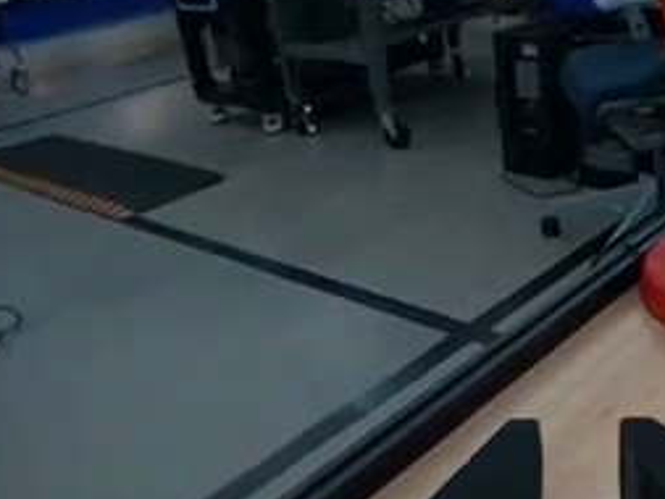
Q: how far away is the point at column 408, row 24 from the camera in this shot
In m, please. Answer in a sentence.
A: The point at column 408, row 24 lies at roughly 4.07 m from the camera.
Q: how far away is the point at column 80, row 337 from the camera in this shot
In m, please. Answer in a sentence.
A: The point at column 80, row 337 lies at roughly 2.68 m from the camera.
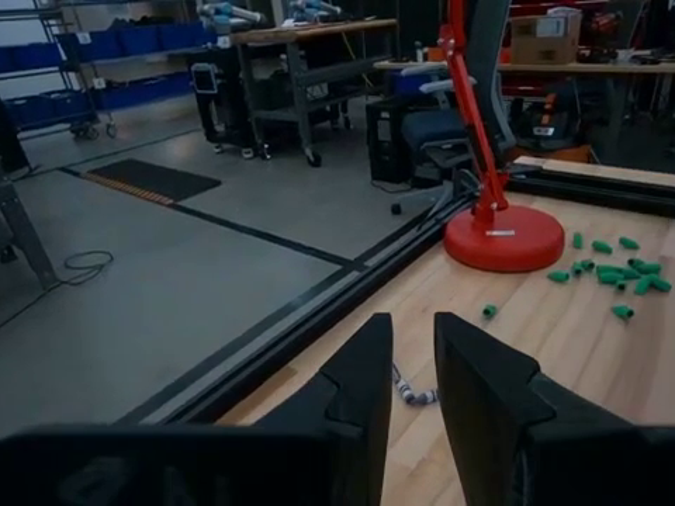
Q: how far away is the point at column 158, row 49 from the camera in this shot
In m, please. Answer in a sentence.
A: The point at column 158, row 49 lies at roughly 5.29 m from the camera.
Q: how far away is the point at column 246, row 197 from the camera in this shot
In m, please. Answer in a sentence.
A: The point at column 246, row 197 lies at roughly 3.40 m from the camera.
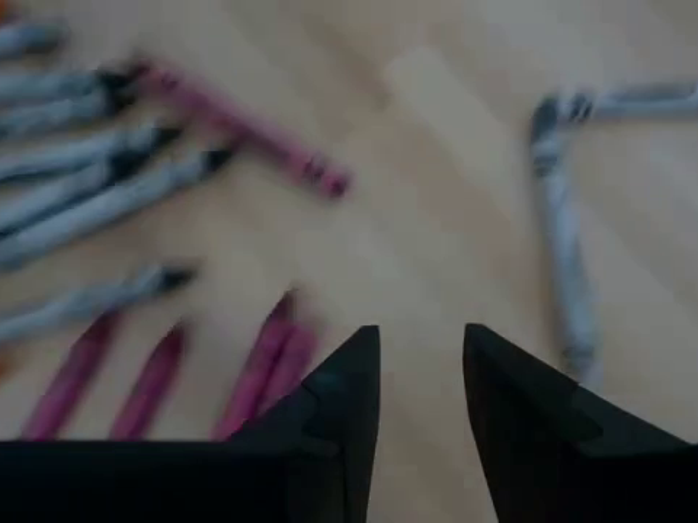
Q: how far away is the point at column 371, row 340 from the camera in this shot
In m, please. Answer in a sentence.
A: The point at column 371, row 340 lies at roughly 0.09 m from the camera.
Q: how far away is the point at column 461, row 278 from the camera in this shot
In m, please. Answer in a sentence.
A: The point at column 461, row 278 lies at roughly 0.15 m from the camera.
